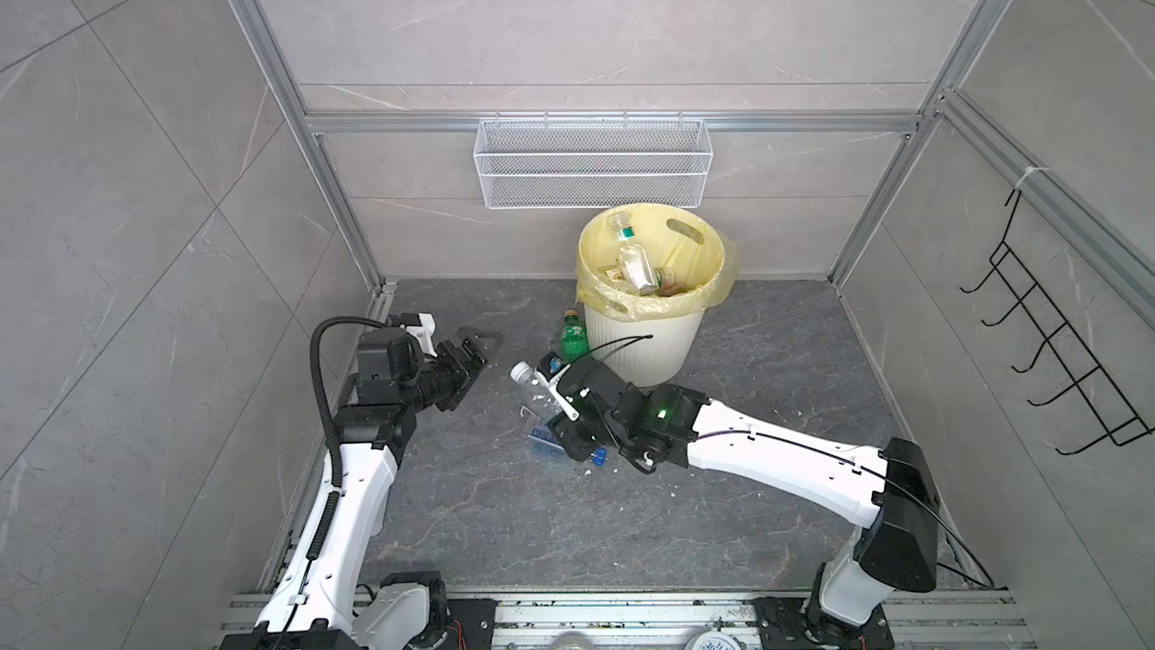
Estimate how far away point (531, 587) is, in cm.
79.7
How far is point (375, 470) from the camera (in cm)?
50.3
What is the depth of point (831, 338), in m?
1.12
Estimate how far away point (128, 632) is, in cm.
60.2
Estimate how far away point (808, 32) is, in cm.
83.3
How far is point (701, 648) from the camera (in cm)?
69.7
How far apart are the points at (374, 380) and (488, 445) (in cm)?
41.2
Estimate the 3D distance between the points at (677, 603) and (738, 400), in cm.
40.6
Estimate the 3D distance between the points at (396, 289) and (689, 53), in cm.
85.8
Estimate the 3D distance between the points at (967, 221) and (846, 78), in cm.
33.9
